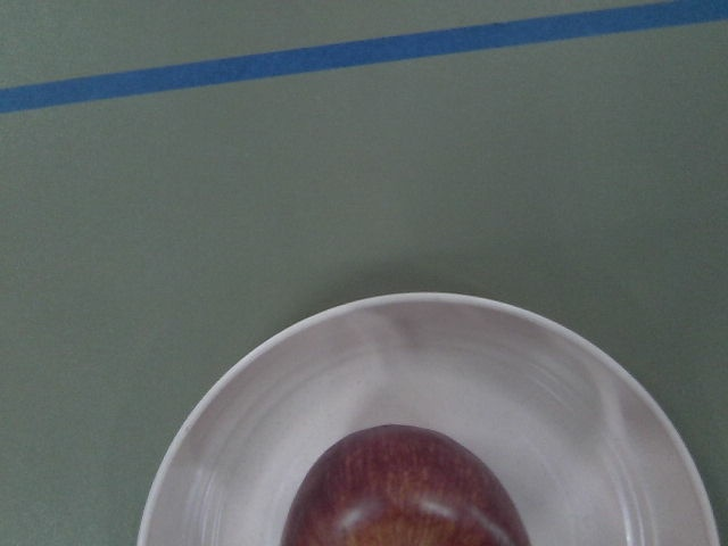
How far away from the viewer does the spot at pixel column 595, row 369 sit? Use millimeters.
180 millimeters
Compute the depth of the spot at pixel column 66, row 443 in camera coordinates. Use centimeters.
20.8 centimeters
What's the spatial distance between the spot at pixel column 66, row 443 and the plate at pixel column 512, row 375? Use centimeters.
17.4 centimeters
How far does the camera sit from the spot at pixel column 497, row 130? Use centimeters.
20.2 centimeters
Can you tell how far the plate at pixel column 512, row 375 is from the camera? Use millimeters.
192 millimeters
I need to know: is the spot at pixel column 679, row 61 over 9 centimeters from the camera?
yes
